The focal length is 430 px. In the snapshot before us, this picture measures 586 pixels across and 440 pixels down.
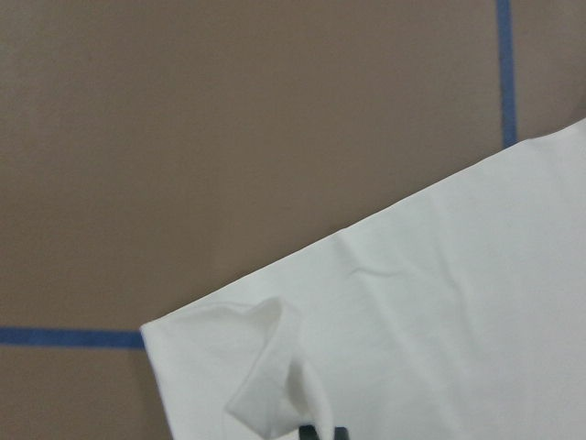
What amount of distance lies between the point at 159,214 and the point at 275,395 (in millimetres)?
128

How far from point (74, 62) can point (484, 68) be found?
274 mm

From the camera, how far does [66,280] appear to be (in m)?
0.250

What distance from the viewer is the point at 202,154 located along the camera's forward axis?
268 millimetres

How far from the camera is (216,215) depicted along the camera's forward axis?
0.264 m

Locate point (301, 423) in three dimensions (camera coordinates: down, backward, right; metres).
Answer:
(0.091, -0.193, 0.004)

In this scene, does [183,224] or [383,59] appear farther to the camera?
[383,59]

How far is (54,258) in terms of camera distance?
251 mm

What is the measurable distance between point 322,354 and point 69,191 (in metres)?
0.182

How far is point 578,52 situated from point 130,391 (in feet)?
1.234

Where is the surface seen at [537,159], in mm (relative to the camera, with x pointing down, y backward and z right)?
(-42, -288, 165)

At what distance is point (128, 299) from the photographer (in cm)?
25.0

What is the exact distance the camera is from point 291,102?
0.283 m

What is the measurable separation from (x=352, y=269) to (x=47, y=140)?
203 millimetres

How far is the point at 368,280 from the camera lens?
26.6cm

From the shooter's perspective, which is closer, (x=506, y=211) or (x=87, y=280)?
(x=87, y=280)

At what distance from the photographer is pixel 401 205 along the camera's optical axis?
27.6cm

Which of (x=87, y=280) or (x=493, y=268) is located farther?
(x=493, y=268)

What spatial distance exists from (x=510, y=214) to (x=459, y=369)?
10.6 cm

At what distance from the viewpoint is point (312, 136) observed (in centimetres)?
28.1

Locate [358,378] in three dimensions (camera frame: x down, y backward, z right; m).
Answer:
(0.093, -0.256, 0.039)
